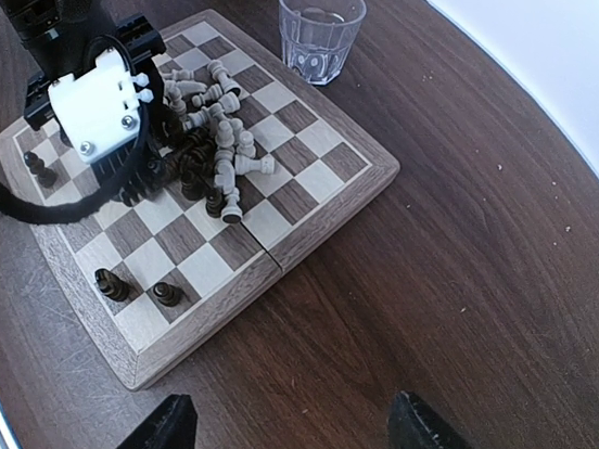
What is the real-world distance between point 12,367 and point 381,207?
355mm

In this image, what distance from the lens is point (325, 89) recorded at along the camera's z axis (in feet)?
1.22

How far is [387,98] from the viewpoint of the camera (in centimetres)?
38.0

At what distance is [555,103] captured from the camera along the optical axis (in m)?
0.43

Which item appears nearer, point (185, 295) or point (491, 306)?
point (185, 295)

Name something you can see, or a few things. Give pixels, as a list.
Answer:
- clear drinking glass (321, 28)

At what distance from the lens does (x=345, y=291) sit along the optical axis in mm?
293

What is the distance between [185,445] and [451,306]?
0.27m

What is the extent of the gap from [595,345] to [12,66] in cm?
77.3

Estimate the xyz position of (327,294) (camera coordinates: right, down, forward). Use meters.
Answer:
(0.022, 0.056, 0.290)

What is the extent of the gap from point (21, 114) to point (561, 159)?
25.88 inches

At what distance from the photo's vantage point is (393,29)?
1.428ft

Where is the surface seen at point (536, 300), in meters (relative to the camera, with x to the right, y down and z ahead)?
(0.237, 0.077, 0.311)

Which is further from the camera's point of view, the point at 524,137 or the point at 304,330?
the point at 524,137

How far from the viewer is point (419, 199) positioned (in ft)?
1.10

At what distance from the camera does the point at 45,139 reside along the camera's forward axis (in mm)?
283

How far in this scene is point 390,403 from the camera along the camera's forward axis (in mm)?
261
